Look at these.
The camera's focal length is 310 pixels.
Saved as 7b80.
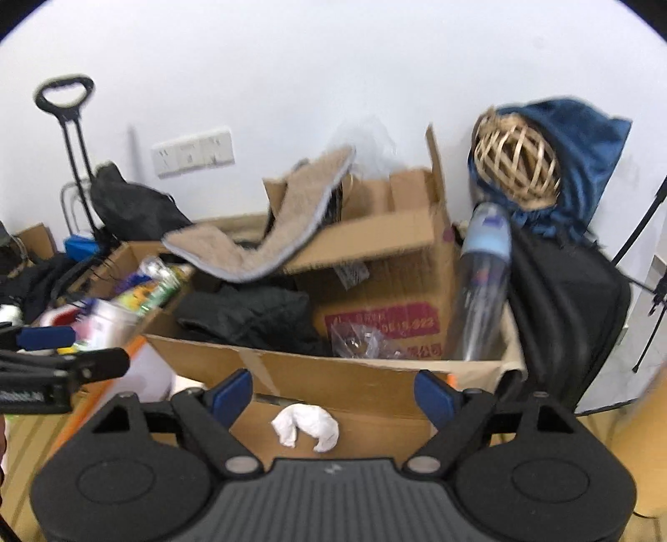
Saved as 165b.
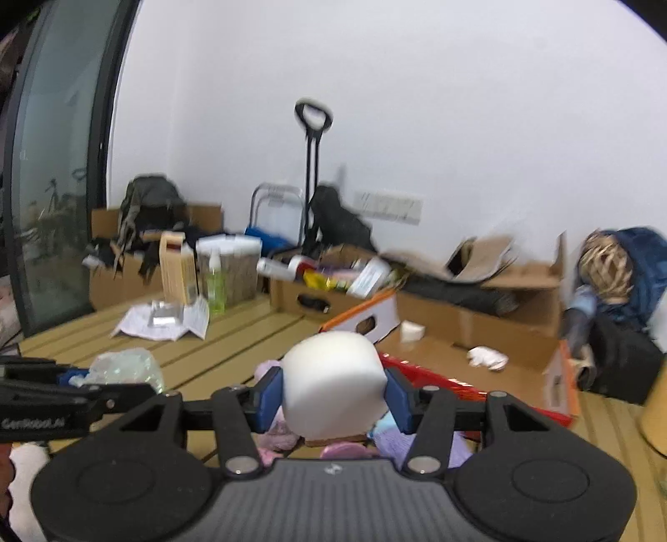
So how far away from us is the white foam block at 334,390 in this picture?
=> About 119 millimeters.
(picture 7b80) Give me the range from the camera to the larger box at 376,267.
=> About 395 millimeters.
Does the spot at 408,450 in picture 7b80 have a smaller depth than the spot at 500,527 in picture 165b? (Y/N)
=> N.
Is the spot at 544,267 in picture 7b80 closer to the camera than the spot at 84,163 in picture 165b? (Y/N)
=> Y.
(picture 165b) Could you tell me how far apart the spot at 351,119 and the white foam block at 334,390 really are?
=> About 1161 millimeters.
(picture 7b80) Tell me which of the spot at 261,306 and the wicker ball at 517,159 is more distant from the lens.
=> The wicker ball at 517,159.
